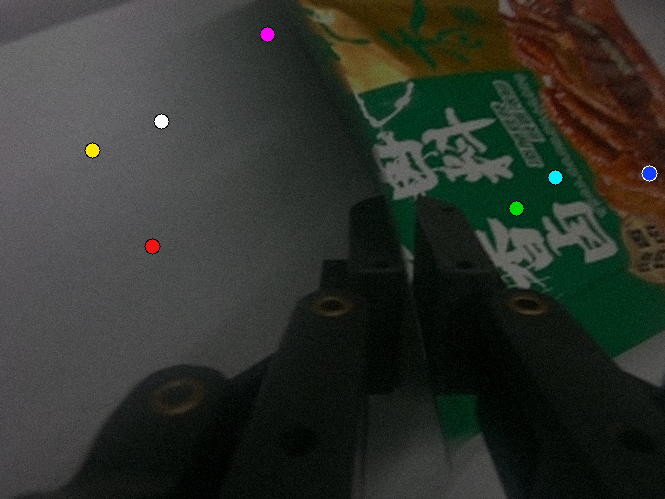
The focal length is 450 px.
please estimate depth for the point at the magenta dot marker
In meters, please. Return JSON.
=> {"result_m": 0.154}
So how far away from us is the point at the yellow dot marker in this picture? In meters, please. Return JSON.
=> {"result_m": 0.117}
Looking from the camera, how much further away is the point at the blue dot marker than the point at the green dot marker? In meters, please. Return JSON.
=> {"result_m": 0.026}
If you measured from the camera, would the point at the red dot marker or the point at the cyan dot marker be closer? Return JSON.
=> {"result": "point at the red dot marker"}
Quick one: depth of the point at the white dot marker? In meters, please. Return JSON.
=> {"result_m": 0.126}
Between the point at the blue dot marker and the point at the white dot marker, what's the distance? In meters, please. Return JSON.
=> {"result_m": 0.166}
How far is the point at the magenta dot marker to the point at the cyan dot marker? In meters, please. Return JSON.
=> {"result_m": 0.108}
